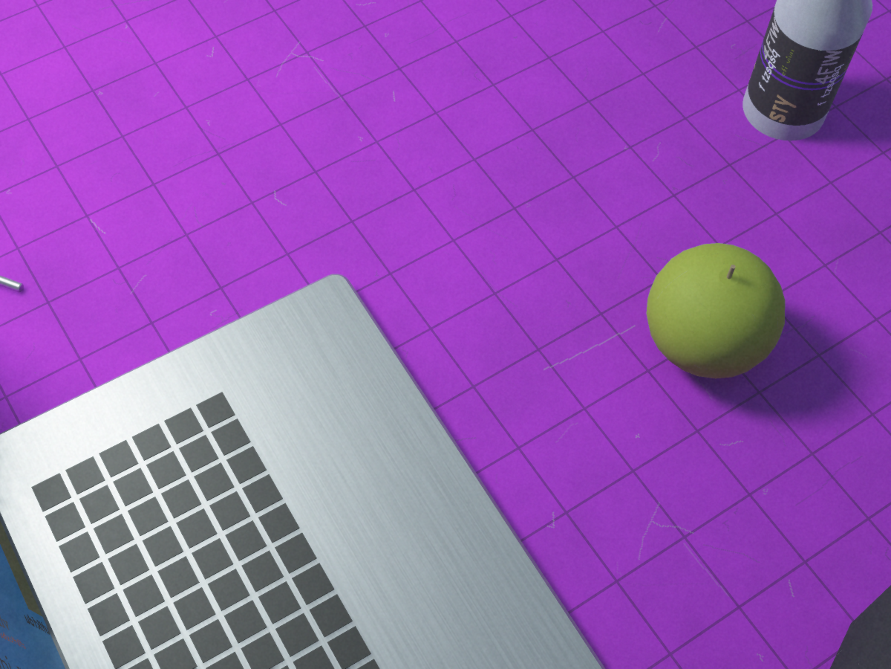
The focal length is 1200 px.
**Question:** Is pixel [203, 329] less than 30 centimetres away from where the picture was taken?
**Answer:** no

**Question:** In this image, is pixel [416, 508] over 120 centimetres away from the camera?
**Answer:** no

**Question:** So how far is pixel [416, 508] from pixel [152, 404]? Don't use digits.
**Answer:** sixteen centimetres

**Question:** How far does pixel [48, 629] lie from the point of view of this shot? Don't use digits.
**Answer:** fifty-nine centimetres

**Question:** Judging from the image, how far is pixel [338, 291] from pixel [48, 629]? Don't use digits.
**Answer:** twenty-four centimetres

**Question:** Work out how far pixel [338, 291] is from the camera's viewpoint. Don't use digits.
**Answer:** seventy centimetres

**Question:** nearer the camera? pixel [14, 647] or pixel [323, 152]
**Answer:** pixel [14, 647]

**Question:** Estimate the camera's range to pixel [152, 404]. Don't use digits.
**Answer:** sixty-six centimetres

